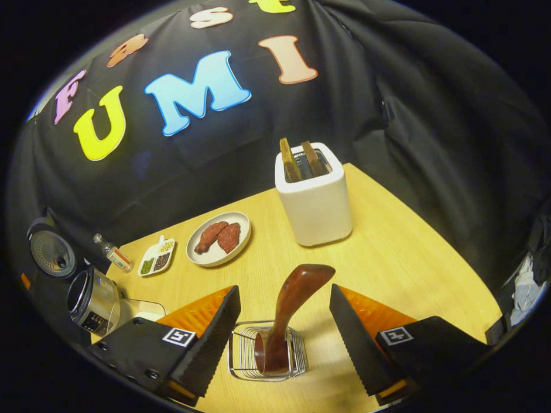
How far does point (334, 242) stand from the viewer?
376 millimetres

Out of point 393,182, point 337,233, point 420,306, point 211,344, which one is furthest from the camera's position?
point 393,182

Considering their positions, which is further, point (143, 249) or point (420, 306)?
point (143, 249)

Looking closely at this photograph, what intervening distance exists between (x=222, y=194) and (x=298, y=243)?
1.636 feet

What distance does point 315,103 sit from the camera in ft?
2.226

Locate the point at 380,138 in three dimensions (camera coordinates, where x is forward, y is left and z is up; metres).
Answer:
(0.701, -0.473, 0.359)

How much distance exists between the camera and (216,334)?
0.079 metres

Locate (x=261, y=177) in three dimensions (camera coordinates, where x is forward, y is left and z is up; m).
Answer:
(0.800, 0.061, 0.142)

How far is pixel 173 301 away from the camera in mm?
365

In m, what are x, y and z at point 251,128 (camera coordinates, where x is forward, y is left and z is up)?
(0.681, 0.098, 0.350)

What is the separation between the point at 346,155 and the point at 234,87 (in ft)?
1.997

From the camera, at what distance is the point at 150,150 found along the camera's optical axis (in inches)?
23.73

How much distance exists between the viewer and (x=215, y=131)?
648 millimetres

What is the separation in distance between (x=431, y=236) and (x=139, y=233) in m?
1.116

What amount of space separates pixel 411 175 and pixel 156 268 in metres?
1.062

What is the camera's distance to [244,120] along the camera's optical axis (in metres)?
0.655

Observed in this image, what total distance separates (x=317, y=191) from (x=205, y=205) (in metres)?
0.625

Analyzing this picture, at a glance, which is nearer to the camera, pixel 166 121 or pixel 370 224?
pixel 370 224

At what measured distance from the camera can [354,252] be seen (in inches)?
13.14

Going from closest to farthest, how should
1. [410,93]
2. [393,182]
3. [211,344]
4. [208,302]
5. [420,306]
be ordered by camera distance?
[211,344] < [208,302] < [420,306] < [410,93] < [393,182]

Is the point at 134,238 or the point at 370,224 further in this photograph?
the point at 134,238

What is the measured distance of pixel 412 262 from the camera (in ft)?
0.844

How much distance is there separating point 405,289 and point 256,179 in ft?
2.326
